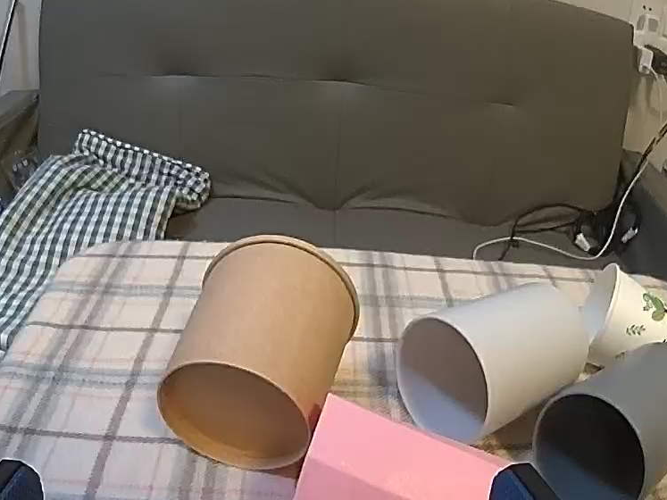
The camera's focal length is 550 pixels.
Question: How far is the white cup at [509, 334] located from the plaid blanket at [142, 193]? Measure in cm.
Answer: around 67.2 centimetres

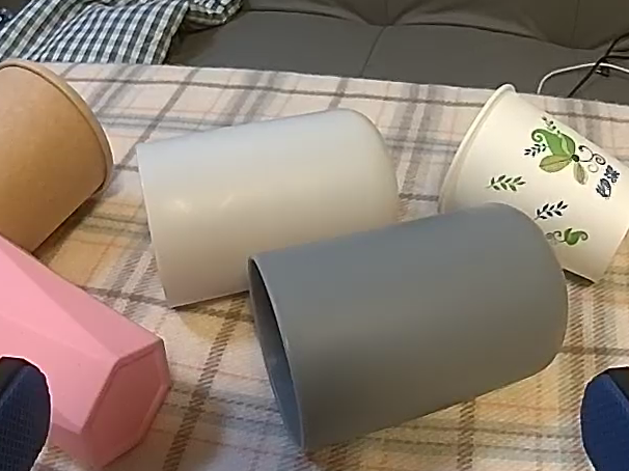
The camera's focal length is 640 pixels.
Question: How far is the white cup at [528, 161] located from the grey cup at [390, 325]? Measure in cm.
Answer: around 11.1 centimetres

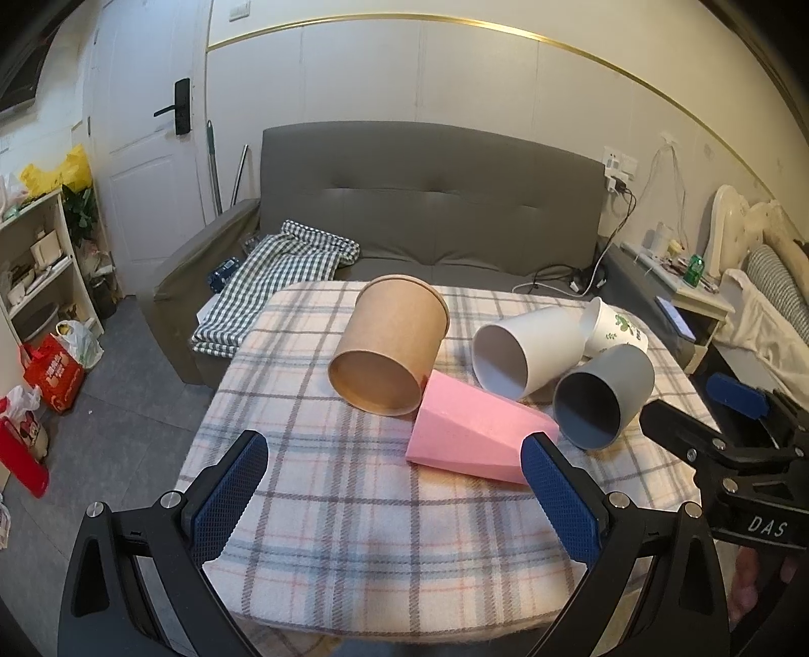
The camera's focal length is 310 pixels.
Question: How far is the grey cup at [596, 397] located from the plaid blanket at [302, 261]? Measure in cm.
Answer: around 72.5 centimetres

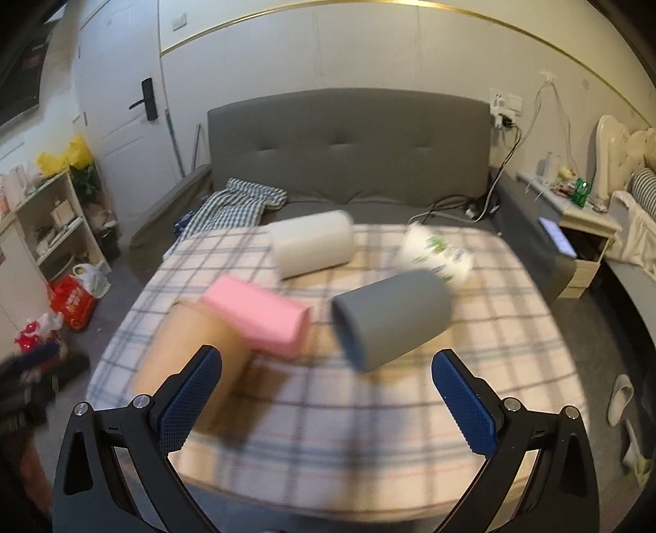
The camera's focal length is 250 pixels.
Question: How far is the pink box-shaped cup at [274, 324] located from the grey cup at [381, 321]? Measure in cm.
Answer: around 8.8 centimetres

